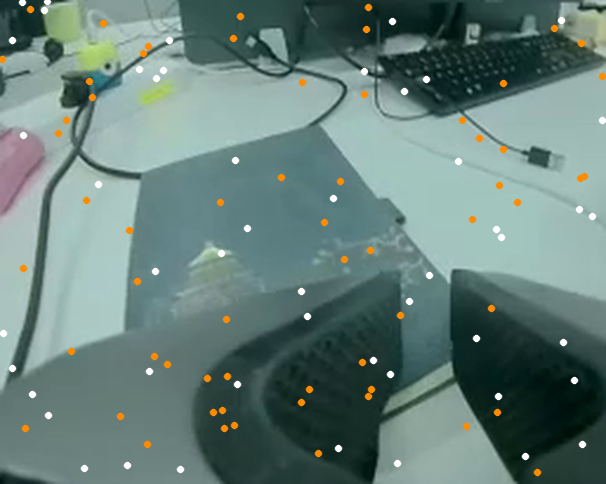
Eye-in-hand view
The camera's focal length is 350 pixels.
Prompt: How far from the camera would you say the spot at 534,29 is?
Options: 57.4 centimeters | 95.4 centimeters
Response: 57.4 centimeters

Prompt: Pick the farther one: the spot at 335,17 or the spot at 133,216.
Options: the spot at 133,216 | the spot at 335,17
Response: the spot at 335,17

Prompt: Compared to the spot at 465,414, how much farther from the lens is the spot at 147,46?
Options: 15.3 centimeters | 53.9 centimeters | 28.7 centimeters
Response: 53.9 centimeters

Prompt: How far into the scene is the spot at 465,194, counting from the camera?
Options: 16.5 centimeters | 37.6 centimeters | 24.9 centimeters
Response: 24.9 centimeters

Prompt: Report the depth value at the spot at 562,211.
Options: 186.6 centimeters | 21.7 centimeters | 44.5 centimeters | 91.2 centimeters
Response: 21.7 centimeters

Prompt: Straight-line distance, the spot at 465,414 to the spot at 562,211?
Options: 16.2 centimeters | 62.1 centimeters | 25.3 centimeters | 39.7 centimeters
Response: 16.2 centimeters

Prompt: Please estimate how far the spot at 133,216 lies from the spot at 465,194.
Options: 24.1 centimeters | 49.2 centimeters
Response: 24.1 centimeters

